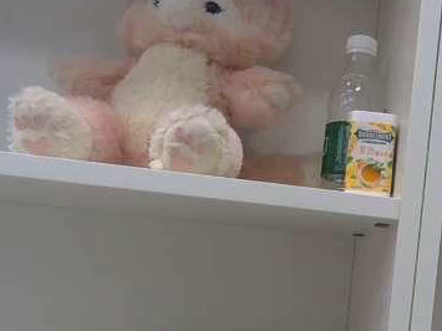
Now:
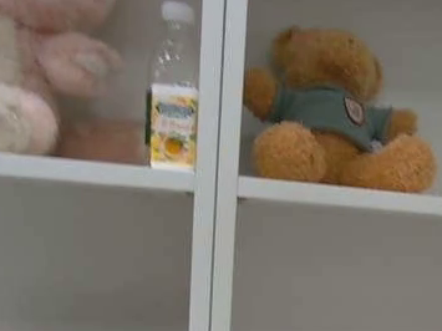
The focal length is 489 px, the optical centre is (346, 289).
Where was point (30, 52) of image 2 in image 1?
[217, 86]
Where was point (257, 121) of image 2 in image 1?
hidden
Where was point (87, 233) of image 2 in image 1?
[237, 269]
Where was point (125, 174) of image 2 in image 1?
[330, 199]
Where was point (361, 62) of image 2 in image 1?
out of view
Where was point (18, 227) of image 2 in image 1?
[171, 261]
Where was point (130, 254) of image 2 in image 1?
[277, 292]
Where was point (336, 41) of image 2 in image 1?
out of view
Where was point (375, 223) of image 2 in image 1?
out of view
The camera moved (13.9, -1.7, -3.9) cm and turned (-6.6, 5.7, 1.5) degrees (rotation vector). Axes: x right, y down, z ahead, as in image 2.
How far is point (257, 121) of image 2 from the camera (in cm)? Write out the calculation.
Match in image 1: hidden, so can't triangulate
Estimated depth ≈ 61.3 cm
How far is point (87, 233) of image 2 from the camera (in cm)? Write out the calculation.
Match in image 1: (237, 269)
Lens distortion: small
Without the rotation = (237, 269) rotated by (6.6, -5.7, -1.5) degrees = (182, 214)
Parallax in x = 182 − 87 = 95 px
Pixels from centre = 182 − 346 = -164 px
Depth = (focal length × move right − pixels from centre × move ahead) ÷ parallax = (489 × 13.9 − (-164) × (-3.9)) ÷ 95 = (6797.1 − 639.6) ÷ 95 = 6157.5 ÷ 95 = 64.8 cm
